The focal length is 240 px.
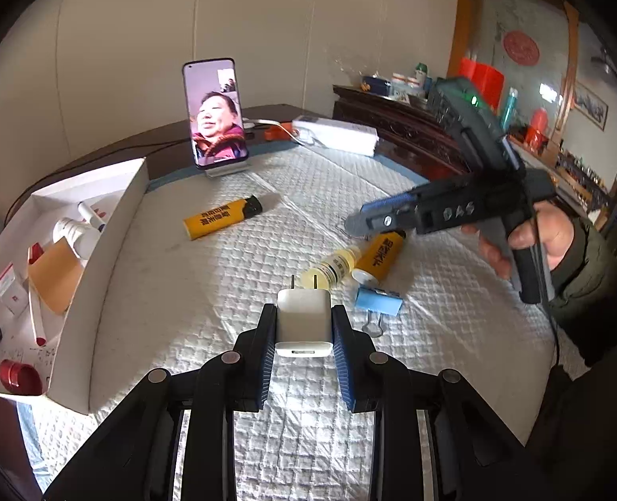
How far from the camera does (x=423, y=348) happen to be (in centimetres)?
14.8

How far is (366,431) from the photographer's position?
0.106 m

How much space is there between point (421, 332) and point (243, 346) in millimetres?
132

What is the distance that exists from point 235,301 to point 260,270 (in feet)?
0.111

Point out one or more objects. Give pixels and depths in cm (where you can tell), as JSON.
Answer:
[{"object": "dark carved sideboard", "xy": [397, 118], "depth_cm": 66.8}, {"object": "long white box", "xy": [337, 134], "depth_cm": 37.6}, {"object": "silver stand", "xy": [226, 170], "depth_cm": 29.1}, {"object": "round red ornament", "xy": [521, 48]}, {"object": "dark wooden table", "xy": [167, 154], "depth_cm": 35.1}, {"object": "teal bottle", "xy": [510, 102]}]

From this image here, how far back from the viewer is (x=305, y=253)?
0.207m

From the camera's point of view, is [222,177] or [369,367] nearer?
[369,367]

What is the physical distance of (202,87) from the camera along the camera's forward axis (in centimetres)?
24.6

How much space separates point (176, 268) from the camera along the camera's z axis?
0.587 feet

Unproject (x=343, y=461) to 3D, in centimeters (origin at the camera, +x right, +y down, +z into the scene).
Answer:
(1.9, 11.2, 9.3)

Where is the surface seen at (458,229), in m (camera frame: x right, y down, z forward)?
(0.185, -0.027, 0.262)

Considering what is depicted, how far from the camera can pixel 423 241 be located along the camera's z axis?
236mm

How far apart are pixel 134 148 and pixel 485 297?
62.4 centimetres

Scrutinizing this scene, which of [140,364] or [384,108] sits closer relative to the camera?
[140,364]

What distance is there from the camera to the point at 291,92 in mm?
709

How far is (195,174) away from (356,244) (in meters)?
0.231

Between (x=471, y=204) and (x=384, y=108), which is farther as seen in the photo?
(x=384, y=108)

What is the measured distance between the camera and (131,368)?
0.114 meters
